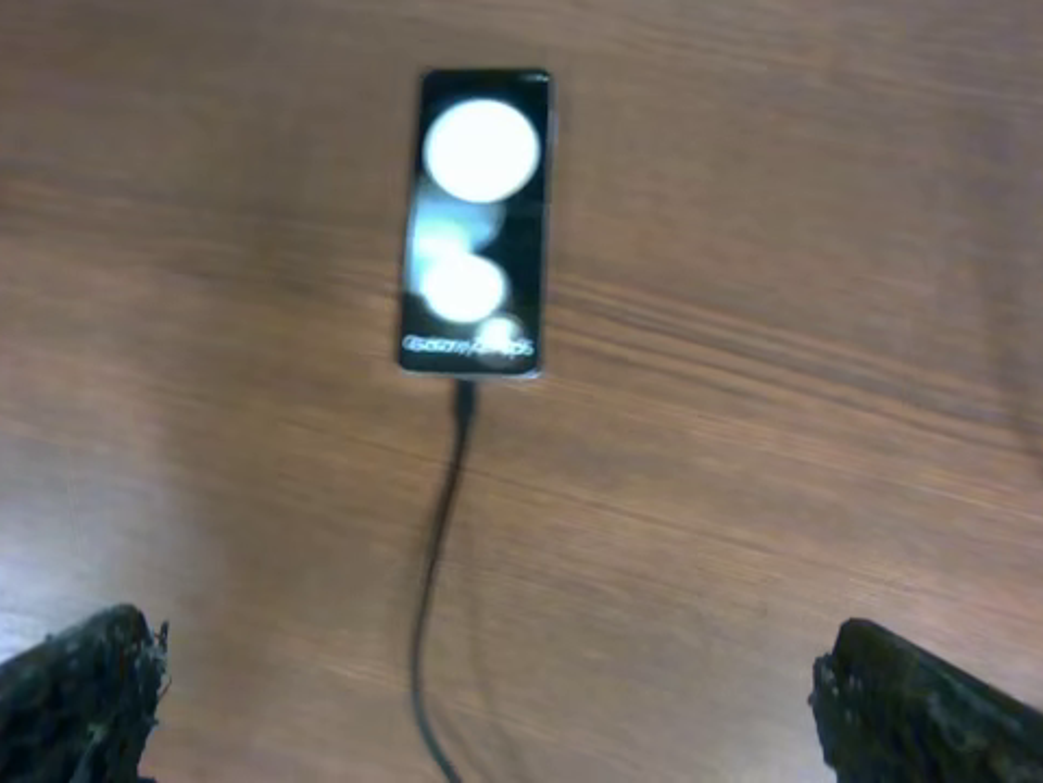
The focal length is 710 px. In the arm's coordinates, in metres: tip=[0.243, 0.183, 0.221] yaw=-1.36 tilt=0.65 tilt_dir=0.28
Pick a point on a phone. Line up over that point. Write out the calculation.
Phone: pixel (481, 181)
Where the gripper would land: (526, 580)
Offset right in the picture ≈ -0.021 m
Offset up in the picture ≈ 0.196 m
Picture right, in the arm's axes = (cos(yaw), sin(yaw)) = (cos(-1.36), sin(-1.36)) = (0.209, -0.978)
Picture up, in the arm's axes = (-sin(yaw), cos(yaw)) = (0.978, 0.209)
Move = offset right · picture right + offset up · picture up = -0.021 · (0.209, -0.978) + 0.196 · (0.978, 0.209) = (0.187, 0.062) m
Target = tip + move = (0.243, 0.183) + (0.187, 0.062) = (0.430, 0.245) m
Length of the move = √(0.187² + 0.062²) = 0.197 m
Lined up before the move (within 0.02 m)? 0.197 ≥ 0.02, so no
